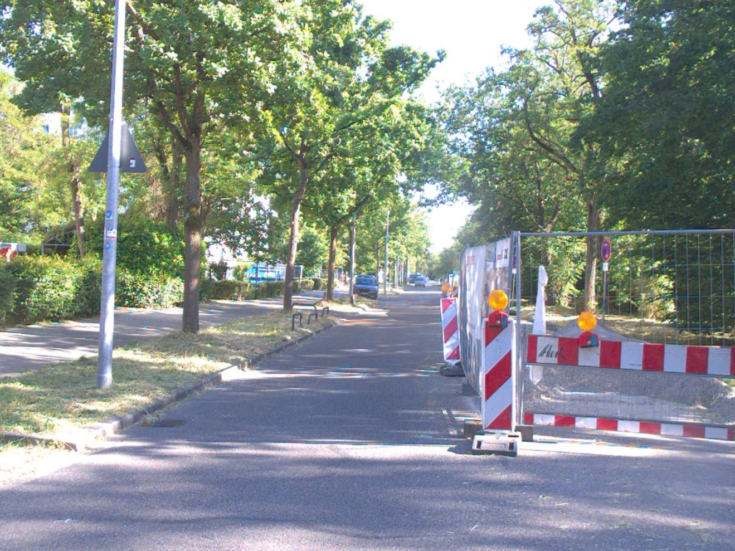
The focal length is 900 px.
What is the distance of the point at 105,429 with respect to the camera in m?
9.01

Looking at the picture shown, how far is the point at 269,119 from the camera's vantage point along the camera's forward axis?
68.6ft

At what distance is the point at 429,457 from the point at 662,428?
2463mm

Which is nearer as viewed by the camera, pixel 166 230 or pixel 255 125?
pixel 255 125

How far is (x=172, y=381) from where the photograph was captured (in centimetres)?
1233

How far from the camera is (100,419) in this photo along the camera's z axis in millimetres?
9397

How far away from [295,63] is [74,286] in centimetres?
1077

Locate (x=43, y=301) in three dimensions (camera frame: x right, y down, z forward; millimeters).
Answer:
(-7965, 606, 21672)

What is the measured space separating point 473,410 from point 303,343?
459 inches

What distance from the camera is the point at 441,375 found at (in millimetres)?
14950

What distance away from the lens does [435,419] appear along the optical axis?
34.1 feet

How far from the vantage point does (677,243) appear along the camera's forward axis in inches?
903

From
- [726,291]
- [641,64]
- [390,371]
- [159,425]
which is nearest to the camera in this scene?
[159,425]

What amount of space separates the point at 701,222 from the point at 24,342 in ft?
49.2

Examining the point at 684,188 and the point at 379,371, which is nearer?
the point at 379,371

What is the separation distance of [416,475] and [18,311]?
16409 millimetres

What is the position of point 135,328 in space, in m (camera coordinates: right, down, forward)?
(-6.01, 1.31, 22.96)

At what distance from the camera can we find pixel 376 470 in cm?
755

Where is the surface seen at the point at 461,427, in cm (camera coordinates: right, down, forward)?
(100, 153, 966)

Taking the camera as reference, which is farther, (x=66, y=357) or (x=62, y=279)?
(x=62, y=279)

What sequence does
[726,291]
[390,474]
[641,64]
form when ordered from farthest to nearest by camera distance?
[726,291] → [641,64] → [390,474]

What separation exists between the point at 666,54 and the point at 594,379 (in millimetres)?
6644

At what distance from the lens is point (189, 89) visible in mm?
18196
